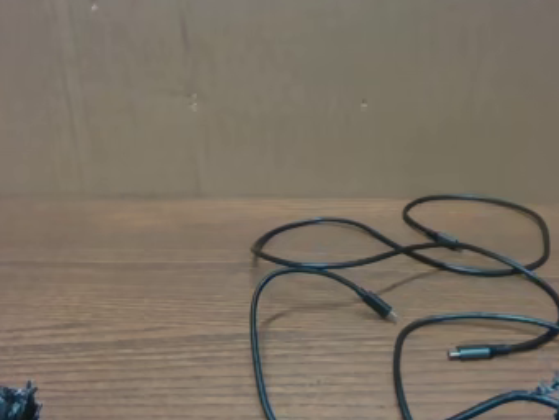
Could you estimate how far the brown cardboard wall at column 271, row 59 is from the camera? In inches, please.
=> 22.9 in.
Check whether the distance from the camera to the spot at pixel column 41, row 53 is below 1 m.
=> Yes
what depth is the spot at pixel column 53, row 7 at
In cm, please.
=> Its depth is about 58.9 cm.
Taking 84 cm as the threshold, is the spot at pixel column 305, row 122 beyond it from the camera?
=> No
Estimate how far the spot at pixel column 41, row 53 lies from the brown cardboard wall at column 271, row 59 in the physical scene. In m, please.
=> I get 0.261 m.
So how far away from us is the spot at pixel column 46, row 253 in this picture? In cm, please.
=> That's 54.0 cm.
